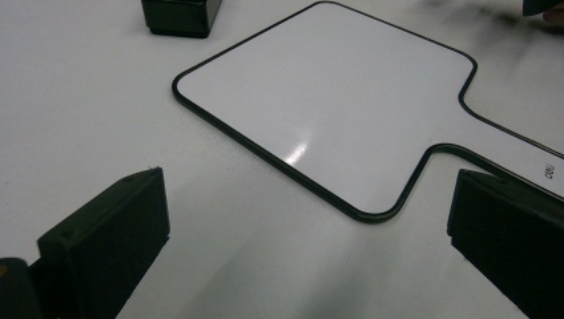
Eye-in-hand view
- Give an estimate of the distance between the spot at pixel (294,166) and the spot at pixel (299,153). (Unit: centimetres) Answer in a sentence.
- The spot at pixel (299,153) lies at a distance from the spot at pixel (294,166) of about 1.0 cm.
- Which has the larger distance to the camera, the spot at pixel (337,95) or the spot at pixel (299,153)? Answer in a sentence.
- When the spot at pixel (337,95) and the spot at pixel (299,153) are compared by camera distance, the farther is the spot at pixel (337,95).
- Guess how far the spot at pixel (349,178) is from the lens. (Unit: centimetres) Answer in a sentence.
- From the viewpoint of this photo, the spot at pixel (349,178) is 15.7 cm away.
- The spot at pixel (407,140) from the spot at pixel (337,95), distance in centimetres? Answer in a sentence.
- The distance from the spot at pixel (407,140) to the spot at pixel (337,95) is 5.6 cm.
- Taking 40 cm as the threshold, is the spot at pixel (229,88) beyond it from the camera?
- no
